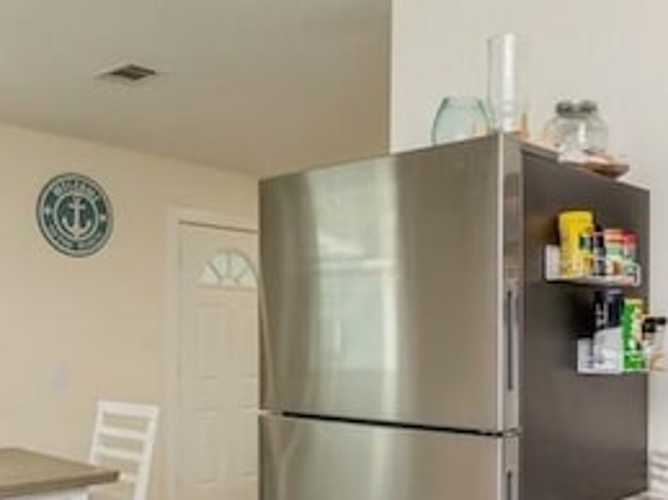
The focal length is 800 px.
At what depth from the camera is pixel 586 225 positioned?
1664mm

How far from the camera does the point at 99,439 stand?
3628 millimetres

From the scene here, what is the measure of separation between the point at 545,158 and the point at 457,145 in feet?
0.63

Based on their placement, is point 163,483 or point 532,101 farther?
point 163,483

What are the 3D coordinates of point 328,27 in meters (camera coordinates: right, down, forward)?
(-0.02, -0.79, 2.99)

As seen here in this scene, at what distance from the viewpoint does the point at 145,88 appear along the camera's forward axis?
3.74 m

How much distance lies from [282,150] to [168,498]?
229cm

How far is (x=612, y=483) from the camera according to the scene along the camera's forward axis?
5.94 feet

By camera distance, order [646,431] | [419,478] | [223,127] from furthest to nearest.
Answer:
[223,127] > [646,431] > [419,478]

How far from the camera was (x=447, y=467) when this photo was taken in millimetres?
1550

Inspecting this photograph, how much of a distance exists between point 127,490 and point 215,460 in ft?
2.87

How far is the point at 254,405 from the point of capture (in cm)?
554

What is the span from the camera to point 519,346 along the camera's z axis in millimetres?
1533

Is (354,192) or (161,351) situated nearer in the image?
(354,192)

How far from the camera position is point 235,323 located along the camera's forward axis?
5.49 metres

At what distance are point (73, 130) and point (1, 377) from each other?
1395 mm

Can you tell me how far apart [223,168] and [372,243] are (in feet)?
12.6

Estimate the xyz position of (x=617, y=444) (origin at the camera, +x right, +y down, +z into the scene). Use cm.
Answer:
(67, 46, 185)

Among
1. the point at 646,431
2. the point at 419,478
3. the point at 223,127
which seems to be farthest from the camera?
the point at 223,127

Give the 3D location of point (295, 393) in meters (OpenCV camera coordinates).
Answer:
(-0.09, 0.34, 1.85)

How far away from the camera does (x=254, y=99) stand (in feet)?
12.7

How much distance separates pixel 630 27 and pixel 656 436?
3.52ft

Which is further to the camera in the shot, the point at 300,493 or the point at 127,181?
the point at 127,181
